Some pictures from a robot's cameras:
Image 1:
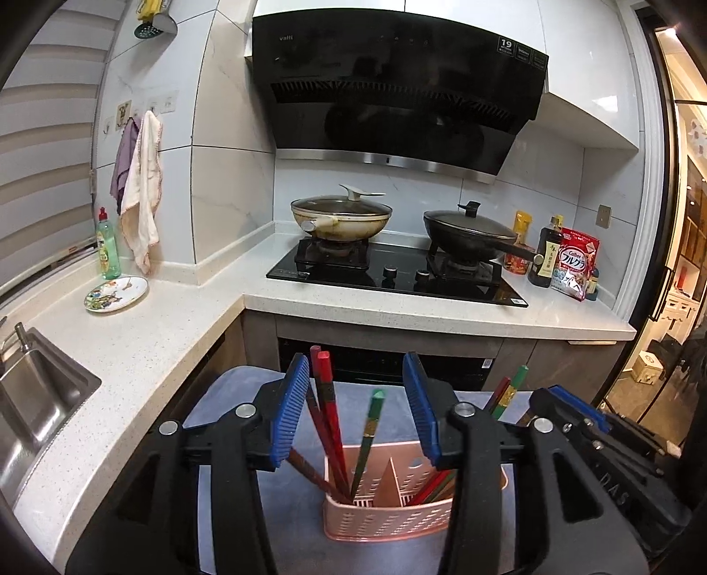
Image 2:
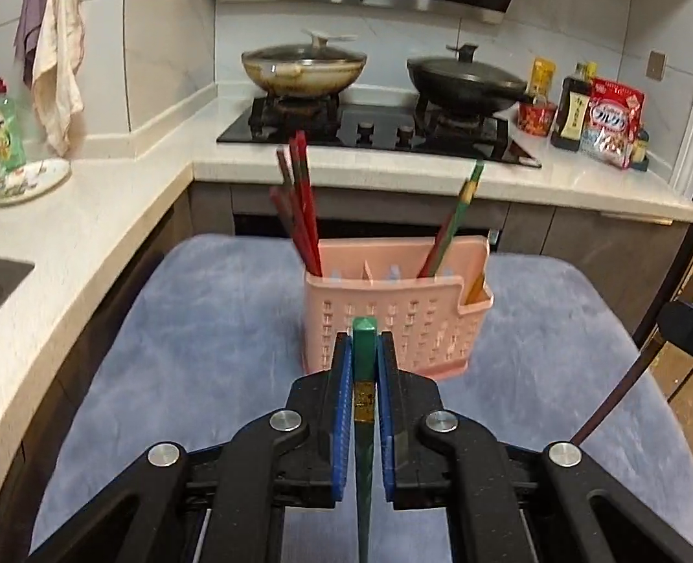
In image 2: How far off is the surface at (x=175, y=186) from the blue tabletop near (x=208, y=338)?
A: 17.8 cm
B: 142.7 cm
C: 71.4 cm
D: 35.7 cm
D
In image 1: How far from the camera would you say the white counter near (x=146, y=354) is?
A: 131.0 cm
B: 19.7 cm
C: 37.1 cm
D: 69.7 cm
C
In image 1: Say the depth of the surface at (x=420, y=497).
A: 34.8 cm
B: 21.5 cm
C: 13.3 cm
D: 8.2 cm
B
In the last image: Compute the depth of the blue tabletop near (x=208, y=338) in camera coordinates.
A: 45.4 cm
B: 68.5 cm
A
